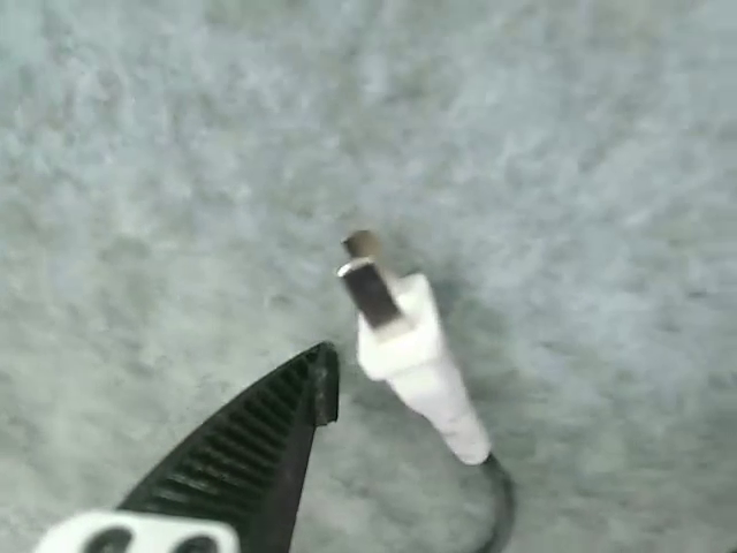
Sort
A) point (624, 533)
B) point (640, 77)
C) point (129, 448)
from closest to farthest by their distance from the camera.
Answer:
point (640, 77), point (624, 533), point (129, 448)

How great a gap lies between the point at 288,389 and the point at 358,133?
0.054m

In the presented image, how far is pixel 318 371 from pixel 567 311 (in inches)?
2.13

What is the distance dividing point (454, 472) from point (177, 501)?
0.074m

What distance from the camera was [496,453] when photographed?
12.3cm

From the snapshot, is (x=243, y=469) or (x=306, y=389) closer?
(x=243, y=469)

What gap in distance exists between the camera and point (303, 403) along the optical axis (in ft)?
0.355

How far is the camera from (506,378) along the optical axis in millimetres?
111

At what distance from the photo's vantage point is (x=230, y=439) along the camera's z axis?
9.5cm

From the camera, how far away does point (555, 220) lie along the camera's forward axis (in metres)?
0.091

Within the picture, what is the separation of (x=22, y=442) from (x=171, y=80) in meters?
0.184

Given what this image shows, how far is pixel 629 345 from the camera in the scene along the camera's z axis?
9.7 centimetres

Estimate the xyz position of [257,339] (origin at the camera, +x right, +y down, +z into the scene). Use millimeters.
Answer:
(-32, 16, 134)

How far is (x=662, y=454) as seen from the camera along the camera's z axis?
0.350 ft

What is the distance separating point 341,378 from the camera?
13.0 cm

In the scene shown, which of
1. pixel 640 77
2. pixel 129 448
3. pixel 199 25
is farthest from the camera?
pixel 129 448

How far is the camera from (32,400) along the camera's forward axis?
19.1 cm

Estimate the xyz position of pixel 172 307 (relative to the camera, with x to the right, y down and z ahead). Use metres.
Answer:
(-0.055, 0.008, 0.139)

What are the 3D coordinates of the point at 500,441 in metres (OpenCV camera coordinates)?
(0.028, 0.038, 0.121)

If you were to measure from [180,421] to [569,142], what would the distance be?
0.140m

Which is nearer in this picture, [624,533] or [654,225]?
[654,225]

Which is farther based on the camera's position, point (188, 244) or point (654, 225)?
point (188, 244)

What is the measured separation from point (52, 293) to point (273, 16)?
113 mm
